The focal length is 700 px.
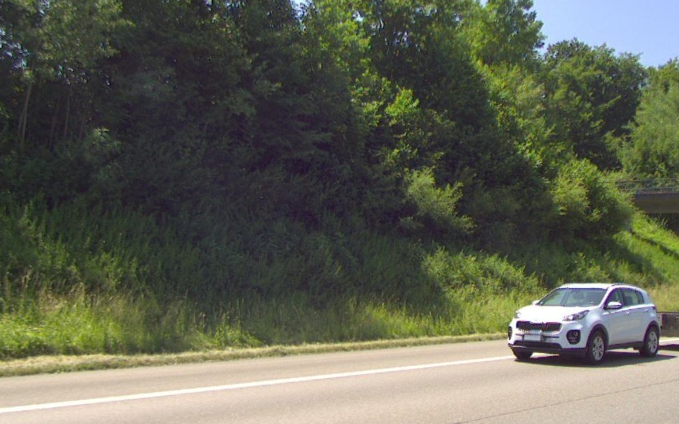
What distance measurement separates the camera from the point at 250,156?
25.0 metres

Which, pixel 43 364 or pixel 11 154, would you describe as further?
pixel 11 154

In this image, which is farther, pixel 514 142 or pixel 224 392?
pixel 514 142

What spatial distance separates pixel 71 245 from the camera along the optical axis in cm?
1862

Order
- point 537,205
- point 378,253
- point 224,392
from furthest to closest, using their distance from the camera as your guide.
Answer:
point 537,205 > point 378,253 > point 224,392

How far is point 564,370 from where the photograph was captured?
13.1 meters

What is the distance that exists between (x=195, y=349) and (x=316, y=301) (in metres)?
6.73

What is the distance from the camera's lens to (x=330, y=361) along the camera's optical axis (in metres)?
14.2

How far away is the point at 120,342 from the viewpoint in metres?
15.2

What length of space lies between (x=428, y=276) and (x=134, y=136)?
39.7ft

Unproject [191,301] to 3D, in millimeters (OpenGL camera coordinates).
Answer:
(-4195, -2418, -19527)

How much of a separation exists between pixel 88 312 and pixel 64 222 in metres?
4.35

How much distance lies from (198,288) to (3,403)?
1156 cm

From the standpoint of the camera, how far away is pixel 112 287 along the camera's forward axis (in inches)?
717

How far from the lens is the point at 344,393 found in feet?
32.1

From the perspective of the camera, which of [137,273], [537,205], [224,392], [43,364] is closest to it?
[224,392]

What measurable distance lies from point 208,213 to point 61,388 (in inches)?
563

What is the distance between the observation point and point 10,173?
19.6 m

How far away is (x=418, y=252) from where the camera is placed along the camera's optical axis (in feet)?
94.3

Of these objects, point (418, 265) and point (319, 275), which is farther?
point (418, 265)

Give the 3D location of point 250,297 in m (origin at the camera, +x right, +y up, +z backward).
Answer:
(-2.71, -2.49, -21.00)

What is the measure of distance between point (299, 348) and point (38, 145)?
1038 cm

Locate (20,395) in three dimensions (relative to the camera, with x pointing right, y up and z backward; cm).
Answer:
(-446, -245, -936)
